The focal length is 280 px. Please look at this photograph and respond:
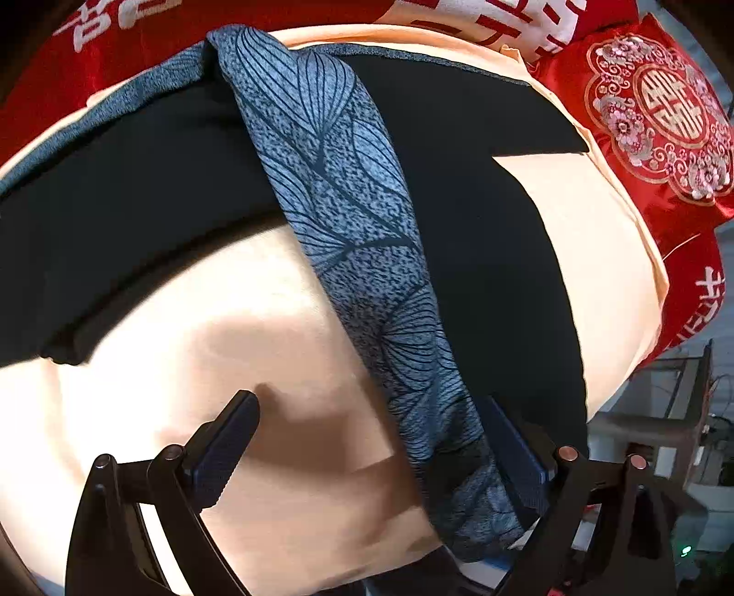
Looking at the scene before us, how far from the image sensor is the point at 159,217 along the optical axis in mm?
91

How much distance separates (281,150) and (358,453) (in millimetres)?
148

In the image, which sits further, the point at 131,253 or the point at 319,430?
the point at 319,430

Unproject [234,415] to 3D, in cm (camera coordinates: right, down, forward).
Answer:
(-4.6, 3.6, 8.5)

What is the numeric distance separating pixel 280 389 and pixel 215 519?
0.285 ft

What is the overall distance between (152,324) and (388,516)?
0.164 meters

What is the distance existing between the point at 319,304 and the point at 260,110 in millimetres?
95

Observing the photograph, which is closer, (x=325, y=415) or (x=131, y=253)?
(x=131, y=253)

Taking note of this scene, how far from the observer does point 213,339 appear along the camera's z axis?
11.4 centimetres

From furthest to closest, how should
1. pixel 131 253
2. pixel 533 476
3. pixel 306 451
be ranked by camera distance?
pixel 306 451 → pixel 131 253 → pixel 533 476

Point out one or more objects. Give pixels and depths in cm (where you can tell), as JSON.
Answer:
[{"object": "peach sheet", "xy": [184, 321], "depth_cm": 11.0}, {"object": "gold emblem", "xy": [661, 106]}, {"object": "blue leaf-patterned waistband", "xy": [330, 184], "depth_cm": 10.7}]

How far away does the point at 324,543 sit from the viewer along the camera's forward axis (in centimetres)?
12.0

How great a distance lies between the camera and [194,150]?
100 millimetres

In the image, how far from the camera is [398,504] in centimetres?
13.8

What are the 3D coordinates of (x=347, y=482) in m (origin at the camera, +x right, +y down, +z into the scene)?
(-0.010, 0.091, 0.130)

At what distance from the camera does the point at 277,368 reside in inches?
4.85

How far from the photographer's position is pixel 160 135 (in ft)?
0.324

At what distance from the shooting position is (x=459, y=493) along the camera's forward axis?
14.0 centimetres
